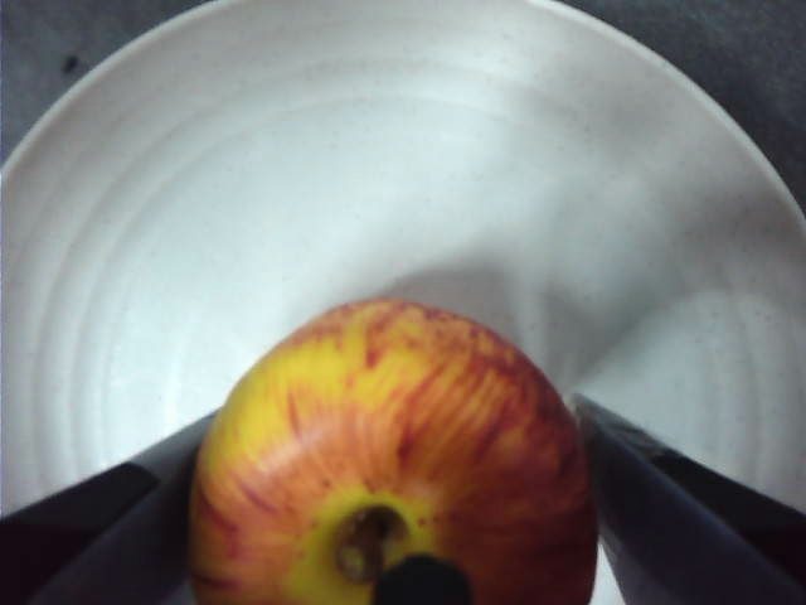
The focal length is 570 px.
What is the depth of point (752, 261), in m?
0.126
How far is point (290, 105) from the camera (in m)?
0.136
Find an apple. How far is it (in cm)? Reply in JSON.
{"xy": [393, 434], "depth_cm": 8.3}
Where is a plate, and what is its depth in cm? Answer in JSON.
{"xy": [272, 163], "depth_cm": 14.3}
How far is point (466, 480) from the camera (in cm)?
8.3
